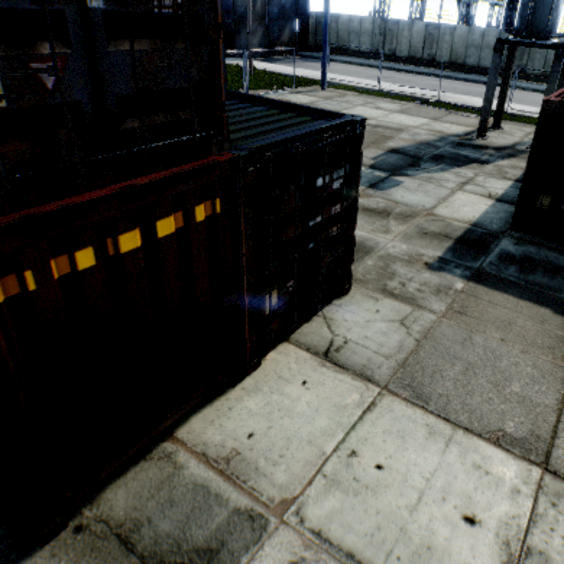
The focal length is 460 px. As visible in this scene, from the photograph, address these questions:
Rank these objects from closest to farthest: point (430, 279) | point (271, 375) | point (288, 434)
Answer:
point (288, 434)
point (271, 375)
point (430, 279)

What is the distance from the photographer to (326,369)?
21.1ft

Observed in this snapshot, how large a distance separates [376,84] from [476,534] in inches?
1082

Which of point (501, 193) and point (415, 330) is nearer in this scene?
point (415, 330)

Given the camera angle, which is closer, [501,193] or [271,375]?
[271,375]

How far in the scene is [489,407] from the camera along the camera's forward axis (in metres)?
5.78

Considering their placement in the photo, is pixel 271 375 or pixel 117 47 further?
pixel 271 375

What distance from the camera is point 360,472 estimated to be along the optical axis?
5.12 metres

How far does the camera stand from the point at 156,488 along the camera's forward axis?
511 cm

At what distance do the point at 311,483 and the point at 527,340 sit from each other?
409 centimetres

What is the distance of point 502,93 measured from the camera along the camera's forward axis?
17.7 metres

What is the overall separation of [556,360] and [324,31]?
22.0m

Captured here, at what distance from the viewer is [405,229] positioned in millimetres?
10130

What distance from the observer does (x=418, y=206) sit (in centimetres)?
1125

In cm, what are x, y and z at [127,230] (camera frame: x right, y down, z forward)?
(-127, -45, 410)

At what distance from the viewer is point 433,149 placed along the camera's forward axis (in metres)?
15.6

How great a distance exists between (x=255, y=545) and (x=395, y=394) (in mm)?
2448

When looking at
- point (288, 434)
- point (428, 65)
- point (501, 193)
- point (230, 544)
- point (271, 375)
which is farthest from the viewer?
point (428, 65)

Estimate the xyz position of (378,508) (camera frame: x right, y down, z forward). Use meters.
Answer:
(0.99, 2.26, 4.77)

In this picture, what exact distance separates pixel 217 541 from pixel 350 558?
1.23m

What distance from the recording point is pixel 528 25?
46.5 ft

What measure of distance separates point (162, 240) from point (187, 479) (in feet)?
8.27

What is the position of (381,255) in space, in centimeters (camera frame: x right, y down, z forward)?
(202, -55, 912)
